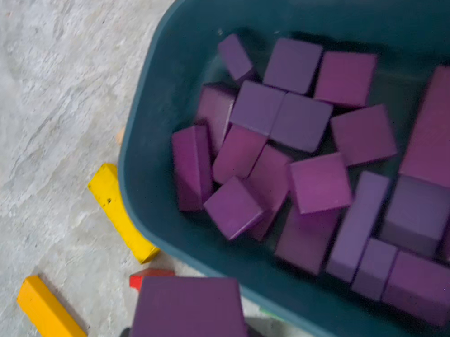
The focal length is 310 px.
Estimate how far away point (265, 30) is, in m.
0.210
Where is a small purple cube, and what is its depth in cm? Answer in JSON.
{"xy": [294, 59], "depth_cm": 19.3}
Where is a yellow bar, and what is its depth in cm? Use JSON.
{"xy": [104, 181], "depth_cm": 26.3}
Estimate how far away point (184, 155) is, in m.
0.221
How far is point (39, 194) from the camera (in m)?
0.317
